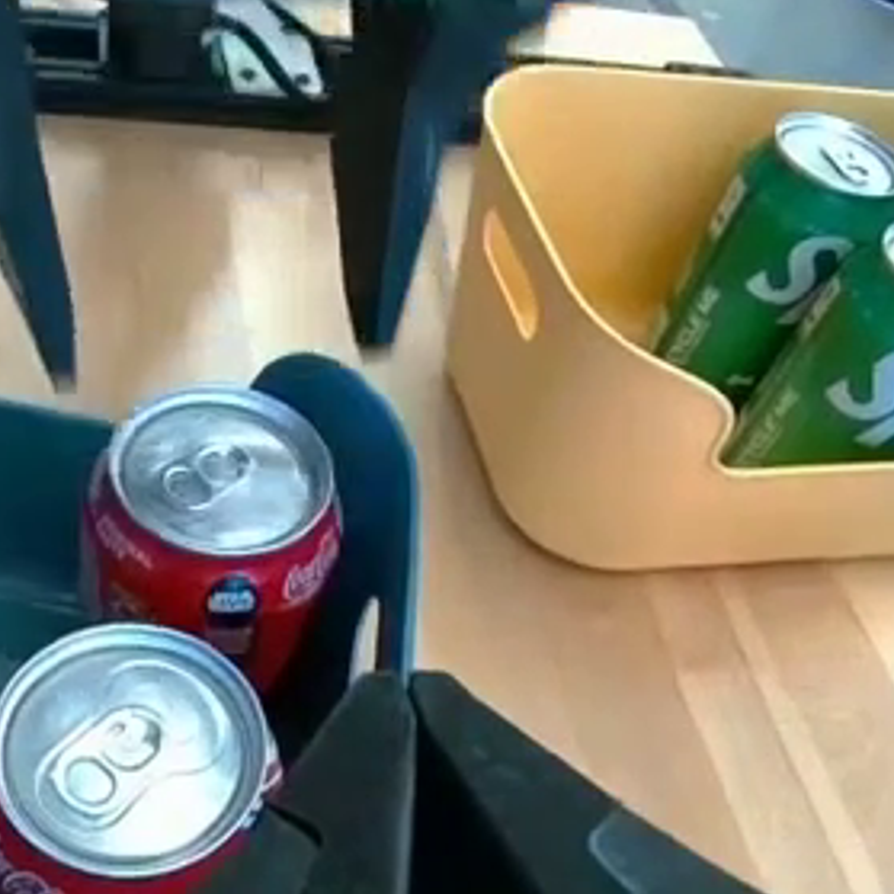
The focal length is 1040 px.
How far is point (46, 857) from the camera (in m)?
0.187
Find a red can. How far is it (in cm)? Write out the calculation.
Location: (209, 495)
Endpoints: (97, 465), (327, 571)
Apparent span = √((327 − 97)² + (571 − 465)²) = 253 px
Real span ≈ 6.1 cm
Distance from the camera = focal length × real span / apparent span = 1040 × 6.1 / 253 = 25.1 cm
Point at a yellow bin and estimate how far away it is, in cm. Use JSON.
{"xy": [616, 145], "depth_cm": 44.4}
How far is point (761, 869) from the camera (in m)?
0.347
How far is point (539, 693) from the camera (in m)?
0.375
